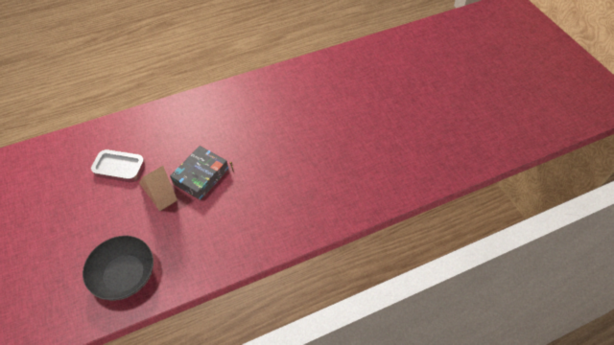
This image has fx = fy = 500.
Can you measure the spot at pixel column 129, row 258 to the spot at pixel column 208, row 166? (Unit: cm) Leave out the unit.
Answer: 23.6
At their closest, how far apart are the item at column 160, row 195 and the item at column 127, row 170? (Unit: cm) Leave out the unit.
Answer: 0.8
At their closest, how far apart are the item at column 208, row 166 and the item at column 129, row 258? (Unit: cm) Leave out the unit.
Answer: 13.9
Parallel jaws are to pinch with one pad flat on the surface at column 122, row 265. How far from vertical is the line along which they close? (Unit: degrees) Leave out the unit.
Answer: 0
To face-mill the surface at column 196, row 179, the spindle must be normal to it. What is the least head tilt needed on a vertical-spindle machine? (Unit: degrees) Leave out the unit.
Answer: 0
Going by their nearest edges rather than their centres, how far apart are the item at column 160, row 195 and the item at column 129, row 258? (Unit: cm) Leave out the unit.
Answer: 8.1
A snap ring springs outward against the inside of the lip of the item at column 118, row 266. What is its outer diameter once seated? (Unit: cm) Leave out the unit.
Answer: 12.2
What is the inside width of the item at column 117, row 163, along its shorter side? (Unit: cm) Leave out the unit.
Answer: 4.5
